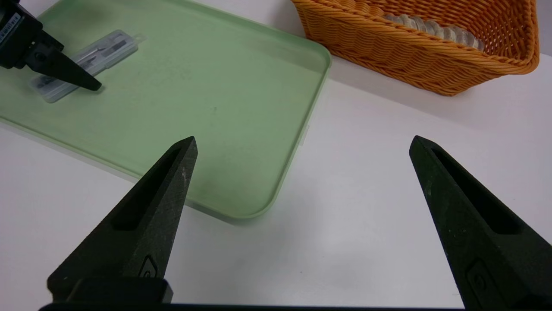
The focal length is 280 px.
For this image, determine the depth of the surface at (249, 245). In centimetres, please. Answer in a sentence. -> The z-distance from the camera to the surface at (249, 245) is 26 centimetres.
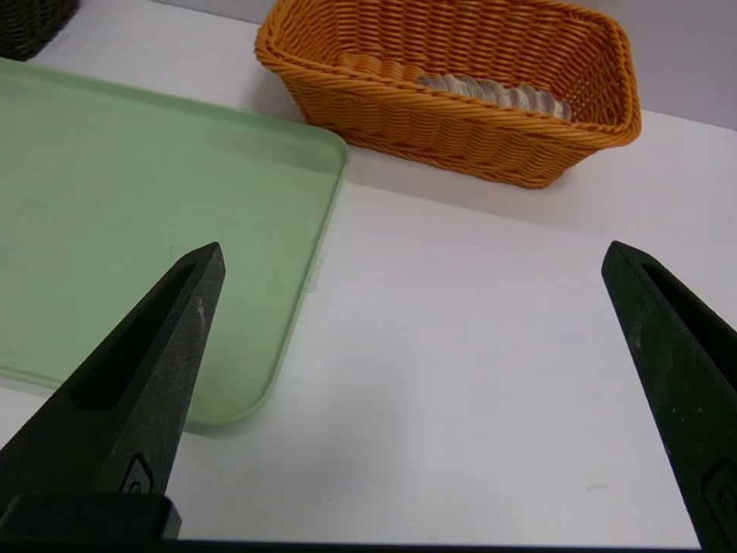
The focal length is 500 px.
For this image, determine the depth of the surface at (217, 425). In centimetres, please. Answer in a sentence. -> The z-distance from the camera to the surface at (217, 425) is 29 centimetres.
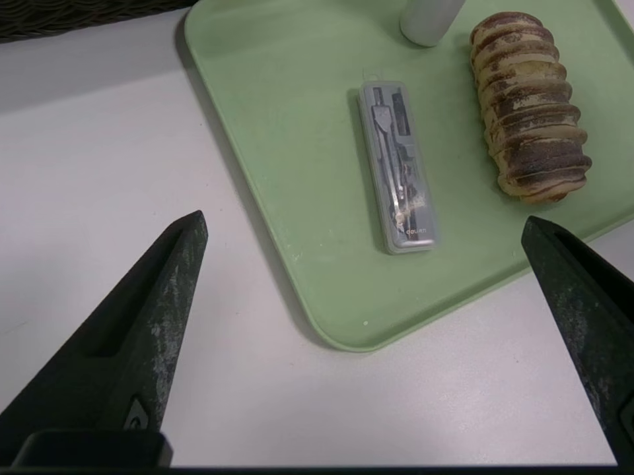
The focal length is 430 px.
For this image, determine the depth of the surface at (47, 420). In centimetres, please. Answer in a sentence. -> The z-distance from the camera to the surface at (47, 420) is 6 centimetres.
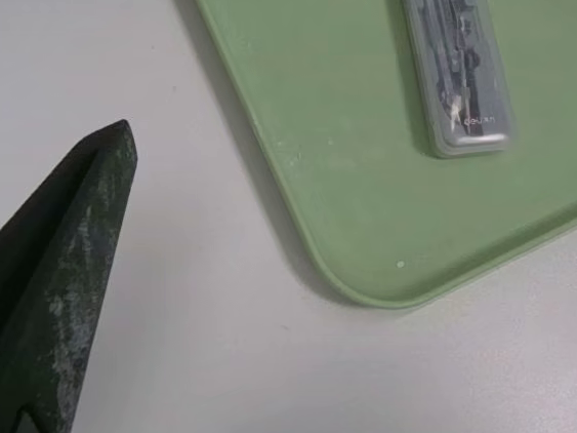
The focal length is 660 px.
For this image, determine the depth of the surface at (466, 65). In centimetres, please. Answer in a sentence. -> The z-distance from the camera to the surface at (466, 65) is 27 centimetres.
